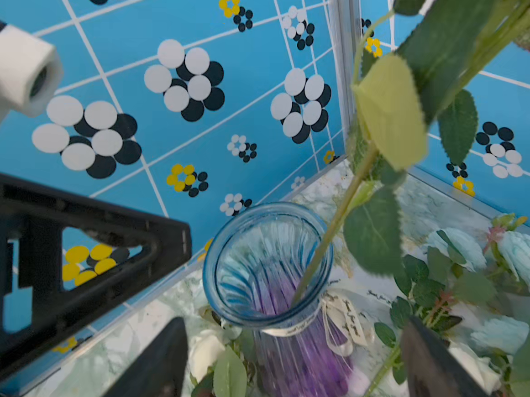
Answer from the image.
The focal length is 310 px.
Measured horizontally, which is nearer the left border of the photo: the stem near [319, 255] or the small flower near [522, 253]?
Answer: the stem
Counting items across the picture from one side, which side, right or left, should you count from for the small flower near [522, 253] to be counted before the vase near [261, 251]?
Answer: right
If the arm drove the camera straight at either of the small flower near [522, 253] or the stem near [319, 255] at the same speed, which would leave less time to stop before impact?
Answer: the stem
Suppose a depth sensor's output is colored so far things are bright and near things are dark. Which of the small flower near [522, 253] or the stem near [319, 255] shows up darker?
Answer: the stem
